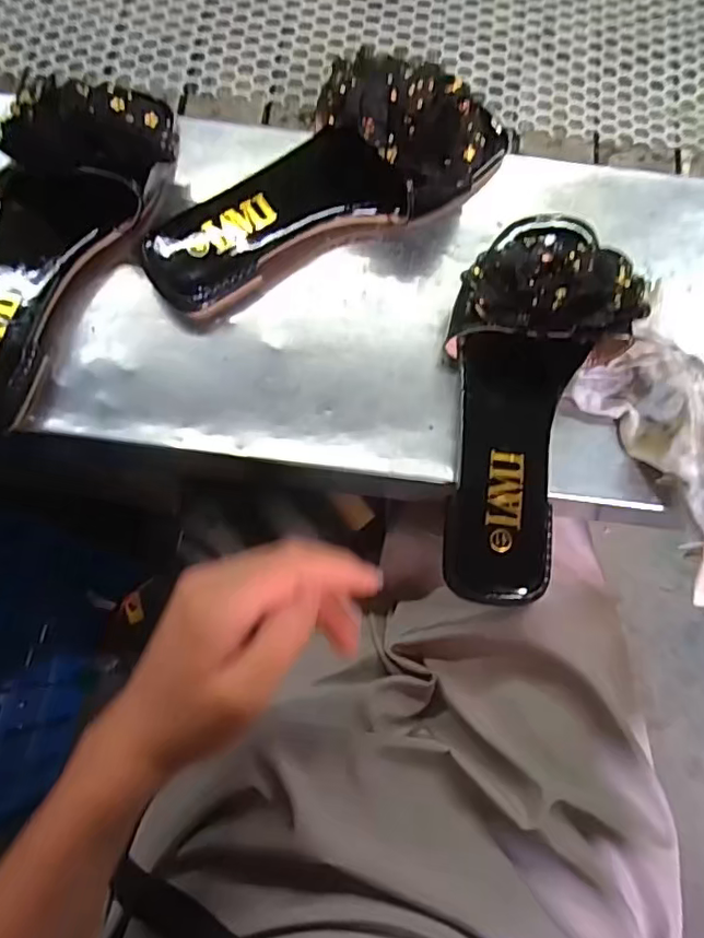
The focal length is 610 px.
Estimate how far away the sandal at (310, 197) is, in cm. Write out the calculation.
Edges: (187, 324), (456, 76)
Actual size ~ 23.5 cm
Size in pixels = sqrt((456 - 187)**2 + (324 - 76)**2) = 366 px
Distance from the camera = focal length * actual size / size in pixels = 610 * 23.5 / 366 = 39.2 cm
